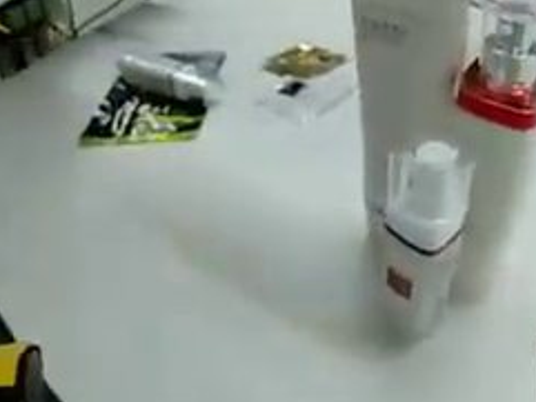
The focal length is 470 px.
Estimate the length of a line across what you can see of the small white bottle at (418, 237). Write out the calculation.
Actual span ~ 3.2 cm
Opposite edges: (382, 233), (460, 243)
Span in the image = sqrt((460 - 382)**2 + (243 - 233)**2) = 79 px
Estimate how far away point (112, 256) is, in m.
0.298
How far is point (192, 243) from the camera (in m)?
0.303
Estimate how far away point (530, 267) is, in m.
0.253
